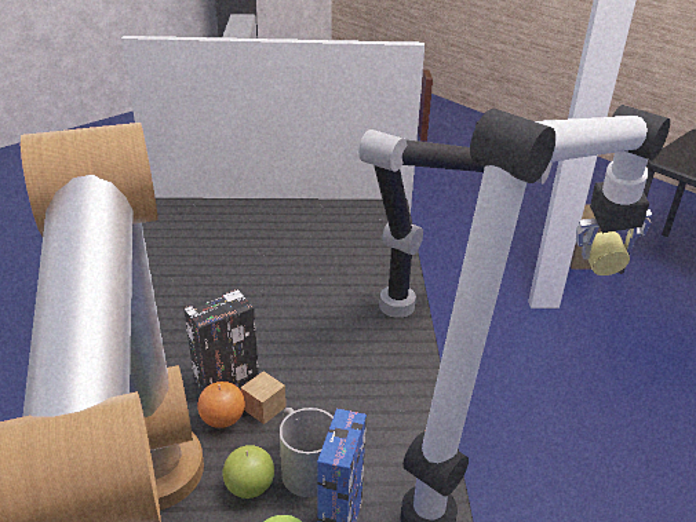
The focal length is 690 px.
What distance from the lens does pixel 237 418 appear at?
43.15 inches

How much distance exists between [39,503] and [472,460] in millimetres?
1486

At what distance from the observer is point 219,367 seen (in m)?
1.135

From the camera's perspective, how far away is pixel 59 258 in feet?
2.078

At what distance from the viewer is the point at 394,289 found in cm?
132.5

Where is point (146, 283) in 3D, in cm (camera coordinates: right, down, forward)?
(-23.4, 2.6, 81.8)

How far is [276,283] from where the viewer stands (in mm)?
1433

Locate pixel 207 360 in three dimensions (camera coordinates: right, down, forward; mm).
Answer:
(-223, 158, 1112)

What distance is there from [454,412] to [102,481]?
17.64 inches

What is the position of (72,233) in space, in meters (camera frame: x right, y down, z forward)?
(-0.253, -0.025, 0.648)

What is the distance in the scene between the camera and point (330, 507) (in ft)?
2.888

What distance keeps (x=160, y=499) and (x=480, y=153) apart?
65.1 cm

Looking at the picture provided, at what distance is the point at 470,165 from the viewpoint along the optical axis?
1.175 metres

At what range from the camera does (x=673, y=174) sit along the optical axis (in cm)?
225.0

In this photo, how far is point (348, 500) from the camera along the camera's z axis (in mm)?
863
